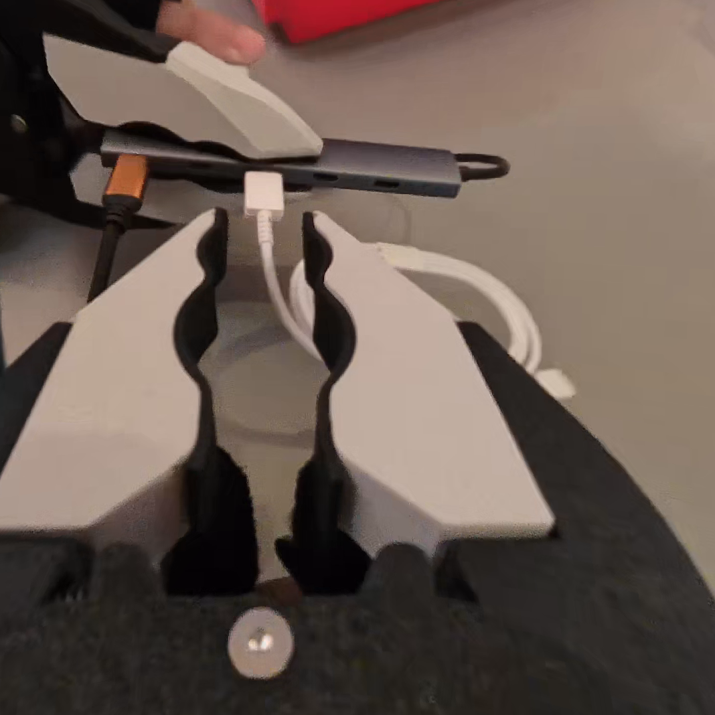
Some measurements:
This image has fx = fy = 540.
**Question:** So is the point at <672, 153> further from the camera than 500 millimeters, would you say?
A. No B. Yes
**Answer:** A

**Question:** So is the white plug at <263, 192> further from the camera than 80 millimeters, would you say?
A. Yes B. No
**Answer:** A

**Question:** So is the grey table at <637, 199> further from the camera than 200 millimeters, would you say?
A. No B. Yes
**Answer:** B

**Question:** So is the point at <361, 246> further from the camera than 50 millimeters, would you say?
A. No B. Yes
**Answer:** B

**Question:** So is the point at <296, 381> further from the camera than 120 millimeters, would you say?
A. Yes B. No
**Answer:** A

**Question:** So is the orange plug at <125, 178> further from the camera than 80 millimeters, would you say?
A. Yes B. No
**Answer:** A

